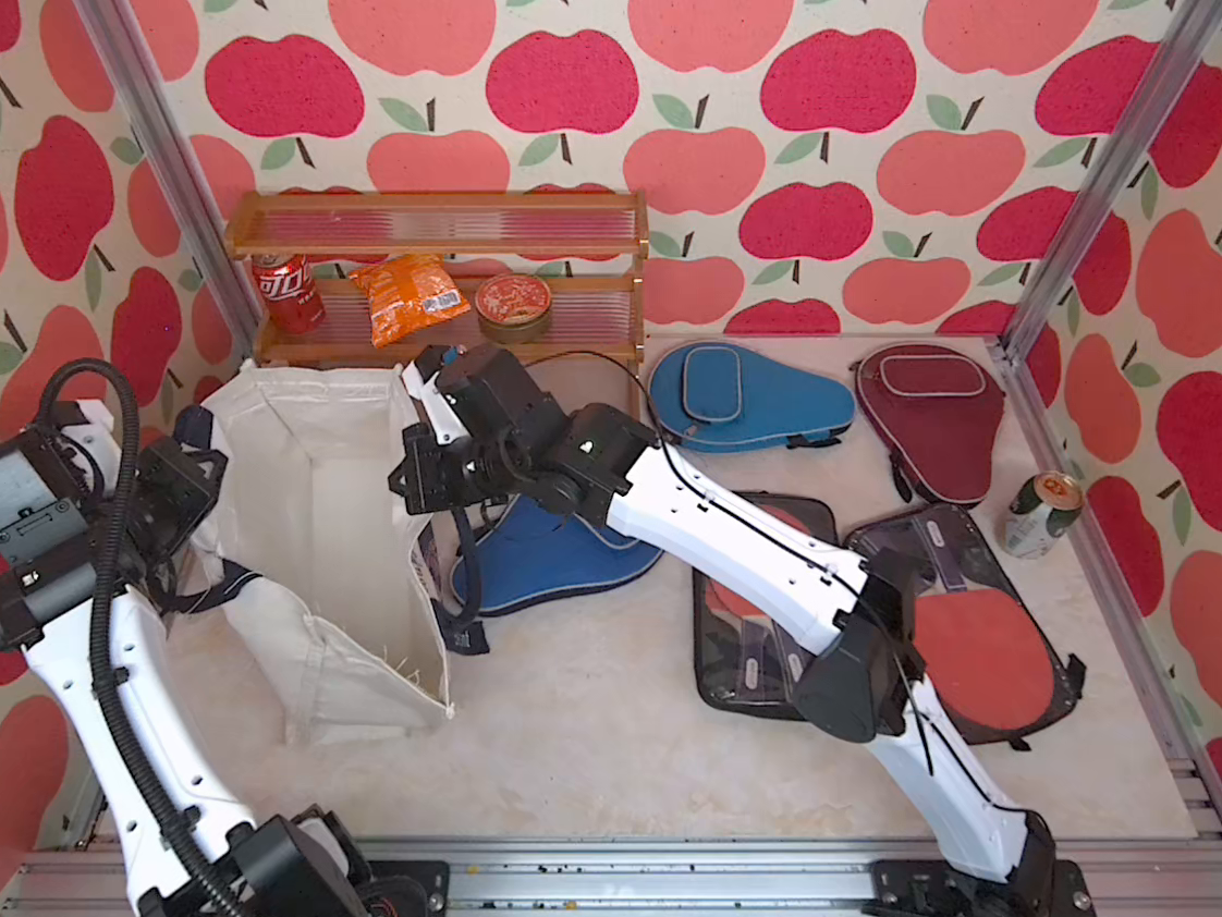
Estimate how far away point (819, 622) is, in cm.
52.9
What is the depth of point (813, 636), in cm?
53.9
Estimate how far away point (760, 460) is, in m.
1.09
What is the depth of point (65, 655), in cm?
45.2
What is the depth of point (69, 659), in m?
0.45
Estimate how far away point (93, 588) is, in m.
0.48
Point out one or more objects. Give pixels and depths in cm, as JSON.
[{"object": "orange snack bag", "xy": [407, 294], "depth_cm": 100.6}, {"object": "round gold red tin", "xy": [511, 309], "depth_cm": 100.3}, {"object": "red soda can", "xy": [286, 285], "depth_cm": 95.7}]
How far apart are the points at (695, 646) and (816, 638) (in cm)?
37.7
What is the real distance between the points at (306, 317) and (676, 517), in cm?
64.7
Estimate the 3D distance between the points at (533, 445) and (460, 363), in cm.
9.0
